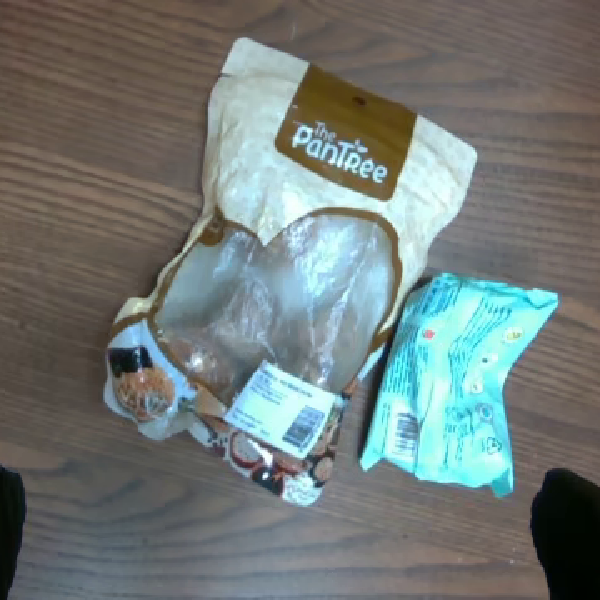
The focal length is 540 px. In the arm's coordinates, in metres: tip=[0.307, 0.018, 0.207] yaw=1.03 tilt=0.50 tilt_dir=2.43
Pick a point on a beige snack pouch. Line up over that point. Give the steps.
Beige snack pouch: pixel (244, 349)
Spot straight below the gripper: (237, 380)
Offset right in the image ~ 0.003 m
Offset up in the image ~ 0.017 m
Image right, in the arm's axes = (cos(yaw), sin(yaw)) = (cos(1.03), sin(1.03)) = (0.515, 0.857)
Image up, in the arm's axes = (-sin(yaw), cos(yaw)) = (-0.857, 0.515)
Move = offset right * image right + offset up * image up = 0.003 * (0.515, 0.857) + 0.017 * (-0.857, 0.515) = (-0.013, 0.011) m
New position = tip + move = (0.307, 0.018) + (-0.013, 0.011) = (0.294, 0.029) m
Length of the move = sqrt((-0.013)**2 + 0.011**2) = 0.017 m
Lined up already (within 0.02 m)? 0.017 < 0.02, so yes
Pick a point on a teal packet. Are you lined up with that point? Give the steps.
Teal packet: pixel (474, 319)
Spot straight below the gripper: (237, 380)
Offset right in the image ~ 0.123 m
Offset up in the image ~ 0.033 m
Image right, in the arm's axes = (cos(yaw), sin(yaw)) = (cos(1.03), sin(1.03)) = (0.515, 0.857)
Image up, in the arm's axes = (-sin(yaw), cos(yaw)) = (-0.857, 0.515)
Move = offset right * image right + offset up * image up = 0.123 * (0.515, 0.857) + 0.033 * (-0.857, 0.515) = (0.035, 0.122) m
New position = tip + move = (0.307, 0.018) + (0.035, 0.122) = (0.342, 0.140) m
Length of the move = sqrt(0.035**2 + 0.122**2) = 0.127 m
Lined up (within 0.02 m)? 0.127 >= 0.02, so no
